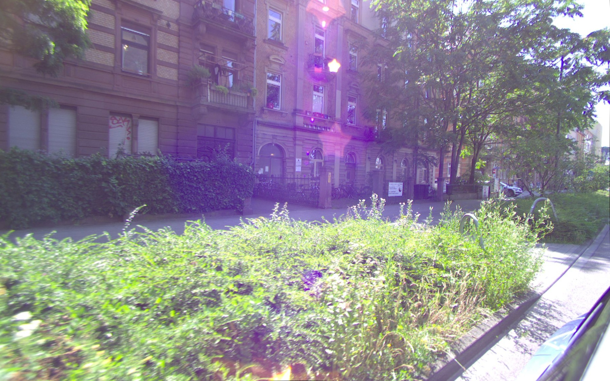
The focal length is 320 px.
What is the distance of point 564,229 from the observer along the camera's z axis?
8422mm

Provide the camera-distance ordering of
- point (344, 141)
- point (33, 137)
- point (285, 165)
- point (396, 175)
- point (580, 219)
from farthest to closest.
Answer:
point (396, 175) > point (344, 141) > point (285, 165) > point (33, 137) > point (580, 219)

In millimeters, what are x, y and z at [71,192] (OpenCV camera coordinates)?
(-5449, 122, 7500)

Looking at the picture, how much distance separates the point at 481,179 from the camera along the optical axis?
24.6 metres

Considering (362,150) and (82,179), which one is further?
(362,150)

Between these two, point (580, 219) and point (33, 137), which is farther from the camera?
point (33, 137)

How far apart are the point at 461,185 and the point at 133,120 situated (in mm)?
20860

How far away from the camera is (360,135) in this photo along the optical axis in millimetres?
24077

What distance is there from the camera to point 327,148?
70.3ft

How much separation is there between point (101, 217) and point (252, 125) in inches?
419

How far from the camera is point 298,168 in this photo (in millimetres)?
19812

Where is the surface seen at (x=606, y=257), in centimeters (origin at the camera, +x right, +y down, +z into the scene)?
(630, 141, 650)

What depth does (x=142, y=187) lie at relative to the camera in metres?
8.47

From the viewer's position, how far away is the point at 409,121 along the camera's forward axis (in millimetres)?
15441

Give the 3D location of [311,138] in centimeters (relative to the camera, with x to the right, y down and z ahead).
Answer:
(66, -303, 2050)

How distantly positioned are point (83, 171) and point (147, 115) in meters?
7.27

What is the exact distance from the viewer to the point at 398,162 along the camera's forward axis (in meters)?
27.4

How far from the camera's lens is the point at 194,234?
23.9 ft

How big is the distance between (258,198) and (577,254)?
42.6 feet

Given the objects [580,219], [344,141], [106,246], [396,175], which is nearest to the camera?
[106,246]

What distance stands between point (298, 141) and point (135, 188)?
12373 millimetres

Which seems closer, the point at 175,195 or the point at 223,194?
the point at 175,195

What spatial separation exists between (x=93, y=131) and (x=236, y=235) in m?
9.59
